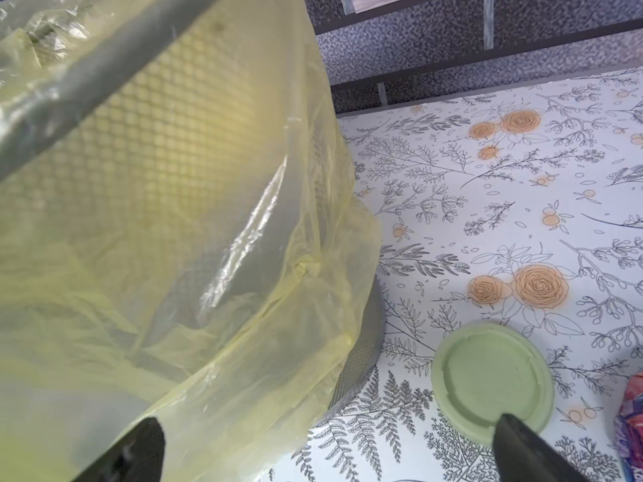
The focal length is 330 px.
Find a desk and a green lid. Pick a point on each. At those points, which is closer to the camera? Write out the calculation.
Desk: at (617, 97), depth ~ 35.8 cm
Green lid: at (493, 375), depth ~ 24.3 cm
Compare the depths: 24.3 < 35.8
Closer to the camera: green lid
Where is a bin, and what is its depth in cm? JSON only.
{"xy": [152, 123], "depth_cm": 8.4}
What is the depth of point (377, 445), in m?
0.256
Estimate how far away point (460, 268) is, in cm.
31.3
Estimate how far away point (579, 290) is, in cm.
26.6
